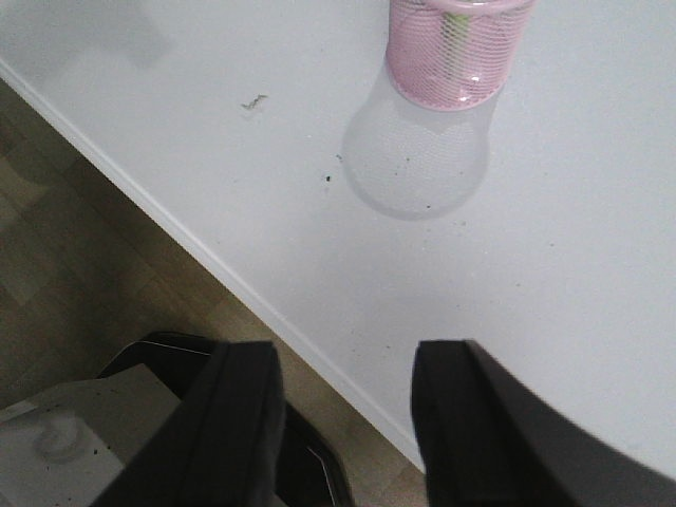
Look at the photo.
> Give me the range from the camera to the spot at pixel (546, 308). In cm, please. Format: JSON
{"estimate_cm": 29.2}
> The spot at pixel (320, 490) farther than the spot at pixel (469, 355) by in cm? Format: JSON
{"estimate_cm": 72.4}
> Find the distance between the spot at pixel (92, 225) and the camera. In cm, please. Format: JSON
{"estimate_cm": 114.2}
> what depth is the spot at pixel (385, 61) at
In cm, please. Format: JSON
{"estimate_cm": 35.1}
